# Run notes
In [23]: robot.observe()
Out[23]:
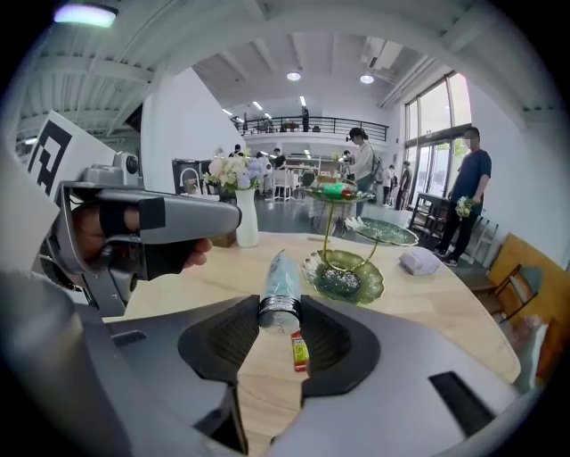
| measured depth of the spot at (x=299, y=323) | 95 mm |
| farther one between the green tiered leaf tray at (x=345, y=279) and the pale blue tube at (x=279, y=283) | The green tiered leaf tray |
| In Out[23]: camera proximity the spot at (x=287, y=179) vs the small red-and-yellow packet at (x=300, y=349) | The small red-and-yellow packet at (x=300, y=349) |
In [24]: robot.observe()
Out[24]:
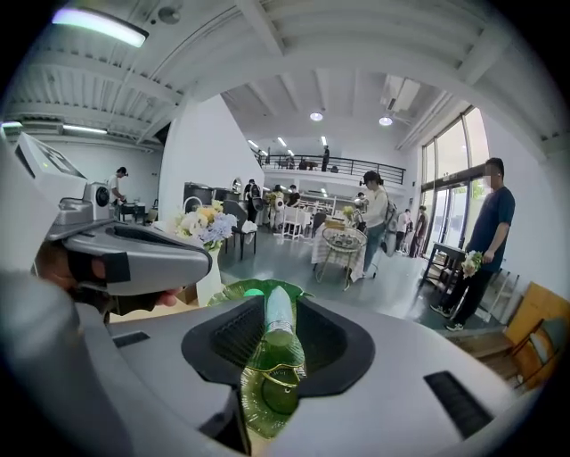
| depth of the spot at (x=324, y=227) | 1749 mm |
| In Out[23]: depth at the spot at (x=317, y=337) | 79 mm |
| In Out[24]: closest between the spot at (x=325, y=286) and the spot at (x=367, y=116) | The spot at (x=325, y=286) |
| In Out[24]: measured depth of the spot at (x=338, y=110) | 3980 mm |
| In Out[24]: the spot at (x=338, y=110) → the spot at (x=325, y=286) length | 6061 mm |
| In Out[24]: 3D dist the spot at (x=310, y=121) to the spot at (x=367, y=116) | 2285 mm |
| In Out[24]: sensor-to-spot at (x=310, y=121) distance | 4518 mm |
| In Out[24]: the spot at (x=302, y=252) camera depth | 2712 mm |
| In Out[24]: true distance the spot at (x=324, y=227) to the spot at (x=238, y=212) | 1149 mm |
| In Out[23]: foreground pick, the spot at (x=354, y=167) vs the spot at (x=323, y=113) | The spot at (x=354, y=167) |
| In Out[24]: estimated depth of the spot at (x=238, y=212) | 1687 mm |
